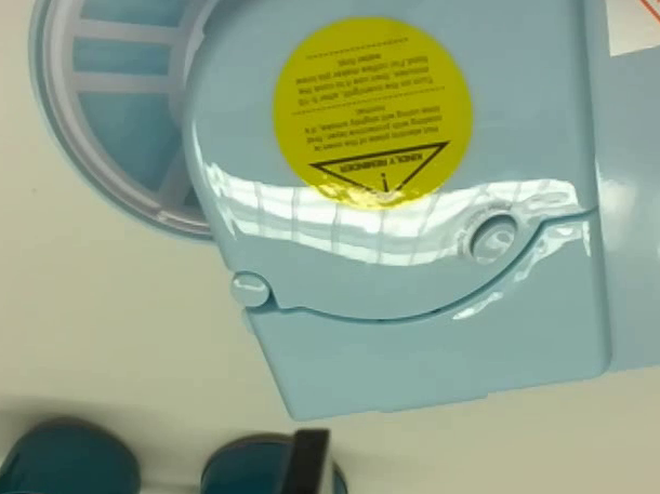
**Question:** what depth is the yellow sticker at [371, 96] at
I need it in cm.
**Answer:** About 25.2 cm

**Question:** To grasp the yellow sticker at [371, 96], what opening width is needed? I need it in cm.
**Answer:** About 6.4 cm

